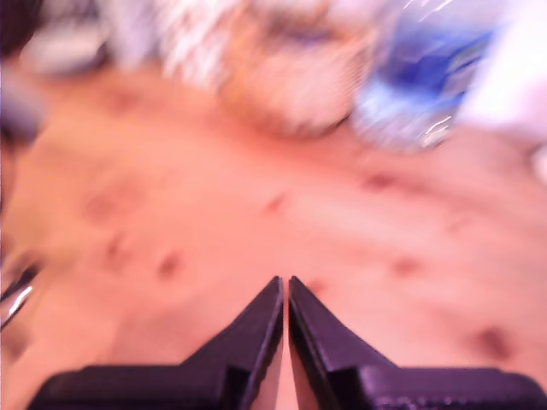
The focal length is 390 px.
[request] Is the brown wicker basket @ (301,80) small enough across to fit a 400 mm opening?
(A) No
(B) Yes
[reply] B
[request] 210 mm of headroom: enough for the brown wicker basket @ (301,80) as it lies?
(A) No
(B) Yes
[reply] B
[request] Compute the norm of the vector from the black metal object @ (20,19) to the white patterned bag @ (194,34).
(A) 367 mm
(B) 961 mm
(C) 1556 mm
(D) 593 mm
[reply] A
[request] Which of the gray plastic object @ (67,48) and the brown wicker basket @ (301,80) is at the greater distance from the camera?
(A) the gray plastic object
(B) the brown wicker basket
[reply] A
